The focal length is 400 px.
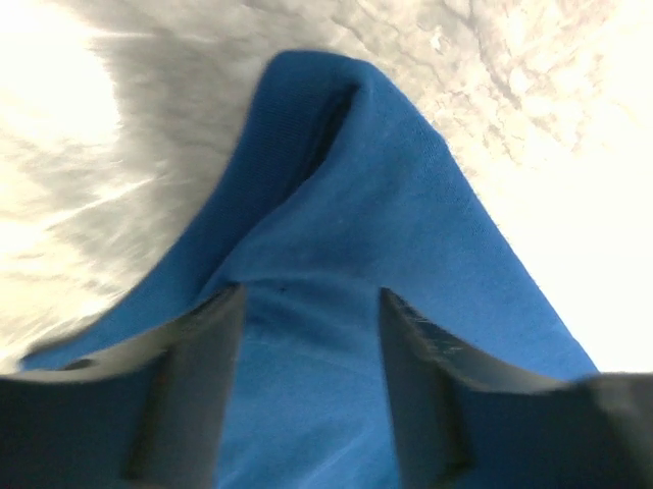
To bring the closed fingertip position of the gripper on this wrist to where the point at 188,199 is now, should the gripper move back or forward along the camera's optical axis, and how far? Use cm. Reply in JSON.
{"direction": "back", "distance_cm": 1.9}

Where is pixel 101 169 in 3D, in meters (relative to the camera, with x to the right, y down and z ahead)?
(-0.067, -0.023, 0.118)

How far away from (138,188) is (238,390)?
0.102 meters

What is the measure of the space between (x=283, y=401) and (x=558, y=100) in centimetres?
17.4

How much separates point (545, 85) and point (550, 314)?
12.3cm

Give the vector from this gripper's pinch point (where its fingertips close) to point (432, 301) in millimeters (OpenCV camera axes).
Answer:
(53, 6, 28)

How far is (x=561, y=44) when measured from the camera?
0.133 meters

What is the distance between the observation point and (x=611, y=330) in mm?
250

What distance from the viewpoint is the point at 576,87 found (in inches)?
5.66

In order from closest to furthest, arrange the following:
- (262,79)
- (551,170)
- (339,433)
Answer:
1. (262,79)
2. (551,170)
3. (339,433)

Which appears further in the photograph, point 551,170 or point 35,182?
point 551,170

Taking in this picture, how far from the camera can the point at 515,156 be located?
154mm

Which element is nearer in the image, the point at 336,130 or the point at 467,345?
the point at 467,345

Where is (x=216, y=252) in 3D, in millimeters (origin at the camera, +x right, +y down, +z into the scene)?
(-38, 2, 140)

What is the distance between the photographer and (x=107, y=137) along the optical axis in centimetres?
11.3

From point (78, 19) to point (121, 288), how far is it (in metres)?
0.085

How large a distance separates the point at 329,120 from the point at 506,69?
0.210 ft

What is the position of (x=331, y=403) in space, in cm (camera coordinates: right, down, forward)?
(0.3, 8.0, 20.3)

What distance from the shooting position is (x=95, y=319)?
0.147m

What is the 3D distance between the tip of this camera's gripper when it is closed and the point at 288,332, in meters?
0.028

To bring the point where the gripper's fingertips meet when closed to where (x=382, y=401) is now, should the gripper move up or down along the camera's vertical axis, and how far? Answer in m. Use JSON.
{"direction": "down", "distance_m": 0.065}

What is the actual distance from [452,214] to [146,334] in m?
0.115

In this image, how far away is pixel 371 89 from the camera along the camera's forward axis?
120 mm

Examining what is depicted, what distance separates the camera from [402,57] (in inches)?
4.81

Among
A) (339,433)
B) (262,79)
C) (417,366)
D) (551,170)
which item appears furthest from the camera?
(339,433)

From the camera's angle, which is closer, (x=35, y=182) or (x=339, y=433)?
(x=35, y=182)

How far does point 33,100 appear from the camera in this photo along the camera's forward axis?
0.341 ft
